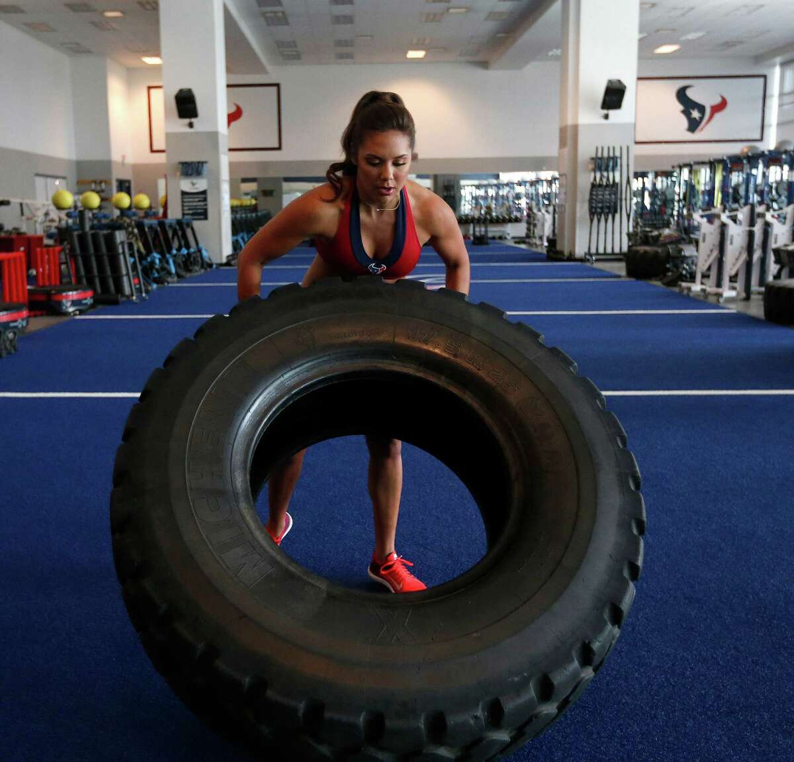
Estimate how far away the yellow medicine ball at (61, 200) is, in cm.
1056.2
